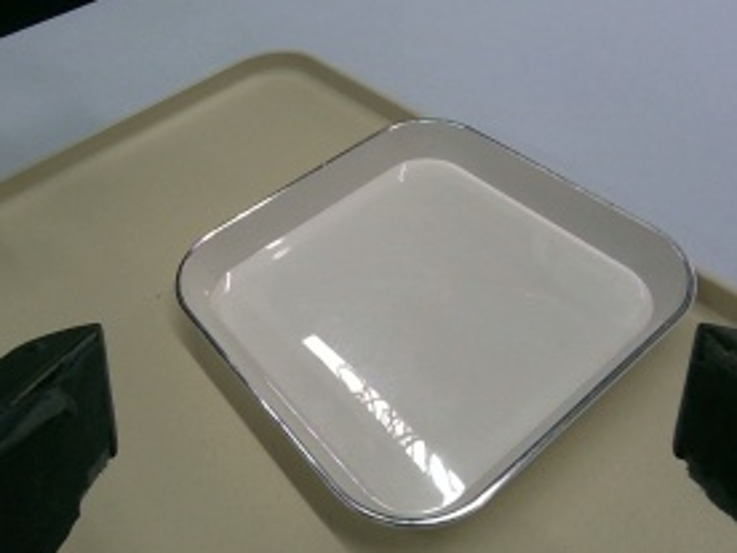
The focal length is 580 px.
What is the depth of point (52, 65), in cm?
40.1
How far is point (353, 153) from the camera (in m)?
0.269
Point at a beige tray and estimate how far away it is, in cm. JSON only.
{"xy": [217, 543], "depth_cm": 18.2}
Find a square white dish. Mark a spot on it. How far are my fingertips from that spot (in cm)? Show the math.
Where the fingertips would meet: pixel (389, 343), depth ≈ 11.2 cm
Square white dish: pixel (433, 295), depth ≈ 22.9 cm
Forward = object depth − fingertip depth = 22.9 − 11.2 = 11.7 cm
Right of the fingertips ≈ 2.7 cm
Down from the fingertips ≈ -1.2 cm
Straight-line distance = √(forward² + right² + down²) = √(11.7² + 2.7² + (-1.2)²) = 12.1 cm
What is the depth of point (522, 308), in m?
0.219
